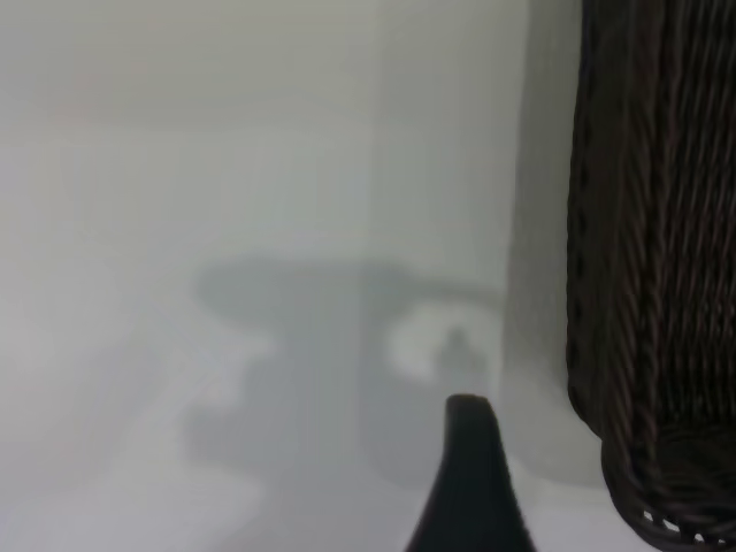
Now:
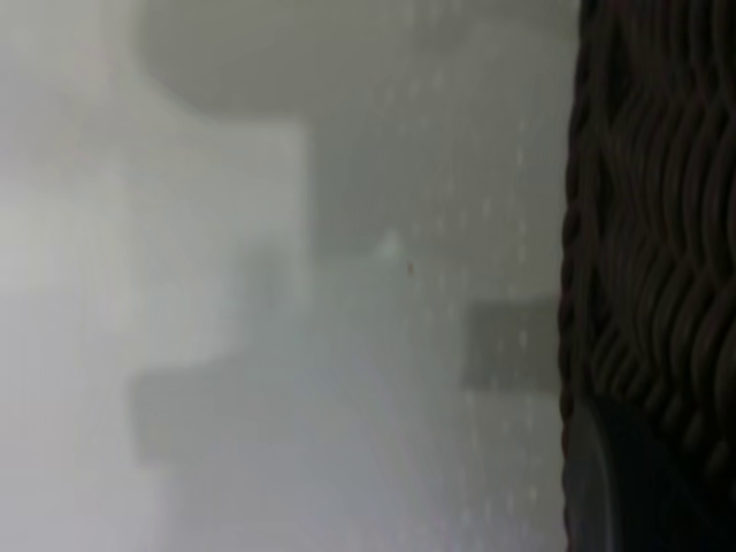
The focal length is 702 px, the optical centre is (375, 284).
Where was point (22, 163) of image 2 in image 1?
[358, 123]
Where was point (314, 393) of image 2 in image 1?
[468, 255]
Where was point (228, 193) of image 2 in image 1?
[444, 149]
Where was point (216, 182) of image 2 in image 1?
[440, 143]
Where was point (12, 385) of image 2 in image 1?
[329, 224]
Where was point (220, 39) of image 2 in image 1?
[452, 84]
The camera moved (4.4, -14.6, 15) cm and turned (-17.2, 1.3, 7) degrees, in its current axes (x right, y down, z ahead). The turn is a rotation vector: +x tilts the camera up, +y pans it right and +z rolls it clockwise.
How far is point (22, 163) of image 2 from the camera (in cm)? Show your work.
Match in image 1: (358, 123)
Lens distortion: small
Without the rotation = (358, 123) rotated by (17.2, -1.3, -7) degrees = (303, -118)
Shift in x = 303 - 22 = 281 px
Pixels from centre = 303 - 375 = -72 px
Depth = (focal length * move right - pixels from centre * move ahead) / shift = (702 * 4.4 - (-72) * 15) / 281 = (3088.8 - (-1080)) / 281 = 4168.8 / 281 = 14.8 cm
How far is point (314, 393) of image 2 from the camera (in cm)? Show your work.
Match in image 1: (468, 255)
Lens distortion: small
Without the rotation = (468, 255) rotated by (17.2, -1.3, -7) degrees = (439, 24)
Shift in y = 24 - 393 = -369 px
Pixels from centre = 24 - 284 = -260 px
Depth = (focal length * move down - pixels from centre * move ahead) / shift = (702 * (-14.6) - (-260) * 15) / (-369) = (-10249.2 - (-3900)) / (-369) = -6349.2 / (-369) = 17.2 cm
